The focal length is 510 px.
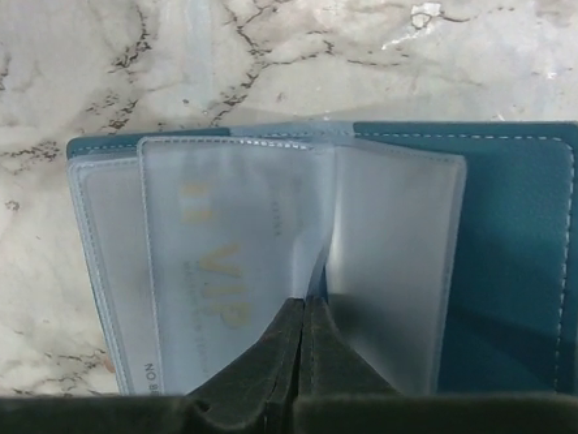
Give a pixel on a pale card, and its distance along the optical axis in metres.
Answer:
(214,271), 0.144 metres

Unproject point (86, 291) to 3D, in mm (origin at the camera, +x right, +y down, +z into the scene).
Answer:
(-73, 27, 190)

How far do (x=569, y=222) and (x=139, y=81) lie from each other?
125 mm

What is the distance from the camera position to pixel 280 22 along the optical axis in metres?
0.139

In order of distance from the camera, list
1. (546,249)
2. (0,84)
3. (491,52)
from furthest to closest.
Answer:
(0,84)
(491,52)
(546,249)

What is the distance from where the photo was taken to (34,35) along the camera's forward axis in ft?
0.548

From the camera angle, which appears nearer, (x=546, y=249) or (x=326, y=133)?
(x=546, y=249)

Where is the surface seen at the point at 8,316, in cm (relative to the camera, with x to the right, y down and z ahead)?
(-11.1, 3.9, 20.8)

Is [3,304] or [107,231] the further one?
[3,304]

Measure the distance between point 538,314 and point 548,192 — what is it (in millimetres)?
24

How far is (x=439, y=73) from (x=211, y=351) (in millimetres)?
100

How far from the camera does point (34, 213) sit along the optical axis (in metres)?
0.188

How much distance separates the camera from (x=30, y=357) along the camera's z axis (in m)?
0.210

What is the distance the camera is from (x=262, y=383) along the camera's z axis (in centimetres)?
8.4

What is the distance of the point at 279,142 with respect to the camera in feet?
0.445

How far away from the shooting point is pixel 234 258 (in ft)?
0.467

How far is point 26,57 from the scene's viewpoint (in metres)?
0.170

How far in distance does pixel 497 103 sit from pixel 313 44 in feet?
0.165
